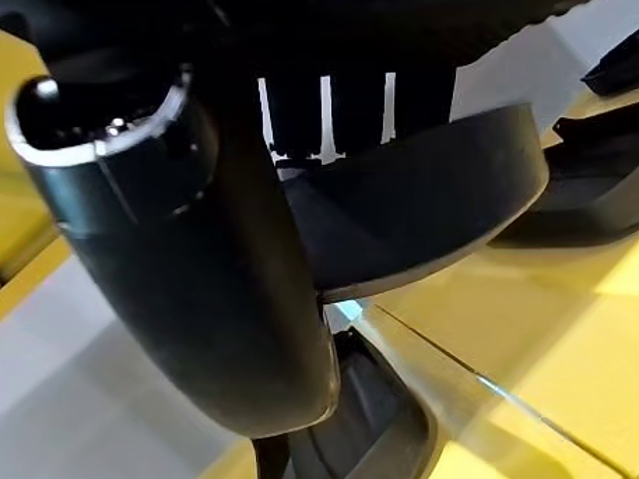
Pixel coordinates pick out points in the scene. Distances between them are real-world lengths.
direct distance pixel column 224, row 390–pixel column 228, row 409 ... 6 millimetres
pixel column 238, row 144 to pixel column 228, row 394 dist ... 45 millimetres
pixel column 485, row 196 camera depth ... 87 millimetres
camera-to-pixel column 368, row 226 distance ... 83 millimetres
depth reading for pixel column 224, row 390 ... 76 millimetres
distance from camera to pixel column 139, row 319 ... 67 millimetres
